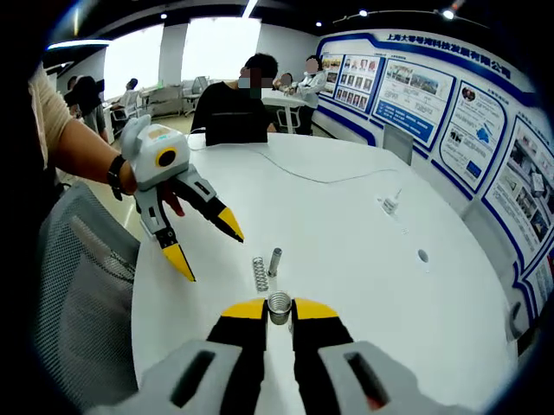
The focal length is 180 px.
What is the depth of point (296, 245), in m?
0.316
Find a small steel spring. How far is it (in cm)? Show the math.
Position in the image: (260, 276)
Endpoints: (257, 256), (263, 291)
Apparent span = sqrt((263 - 257)^2 + (291 - 256)^2) = 36 px
Real span: about 5.3 cm
Distance from the camera = focal length * real span / apparent span = 180 * 5.3 / 36 = 26.5 cm
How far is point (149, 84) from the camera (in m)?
2.632
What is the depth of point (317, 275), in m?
0.277
